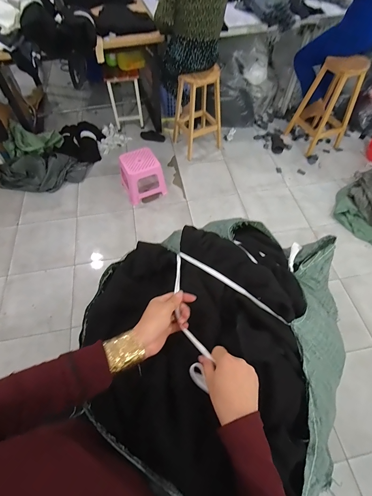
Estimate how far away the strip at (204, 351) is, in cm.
46.5
